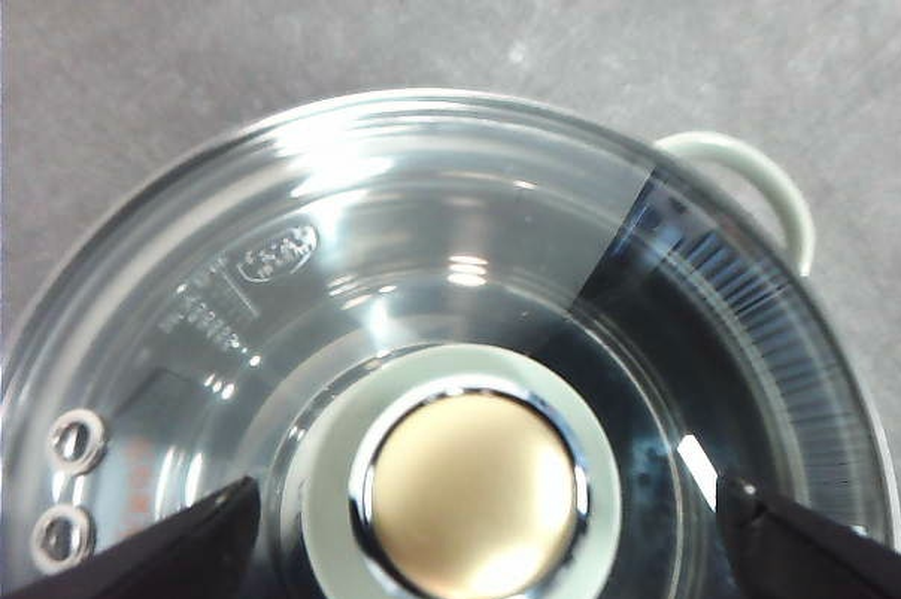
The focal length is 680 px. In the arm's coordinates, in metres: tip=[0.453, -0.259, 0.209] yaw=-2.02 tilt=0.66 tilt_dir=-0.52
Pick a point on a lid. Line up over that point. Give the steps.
Lid: pixel (403, 309)
Where the gripper would land: (488, 495)
Gap right in the image ~ -0.025 m
Gap up in the image ~ 0.078 m
Image right, in the arm's axes = (cos(yaw), sin(yaw)) = (cos(-2.02), sin(-2.02)) = (-0.434, -0.901)
Image up, in the arm's axes = (-sin(yaw), cos(yaw)) = (0.901, -0.434)
Move = gap right * image right + gap up * image up = -0.025 * (-0.434, -0.901) + 0.078 * (0.901, -0.434) = (0.081, -0.011) m
Goal = tip + move = (0.453, -0.259) + (0.081, -0.011) = (0.534, -0.270) m
Distance to move = sqrt(0.081**2 + (-0.011)**2) = 0.082 m
Already lined up (within 0.02 m)? 0.082 >= 0.02, so no
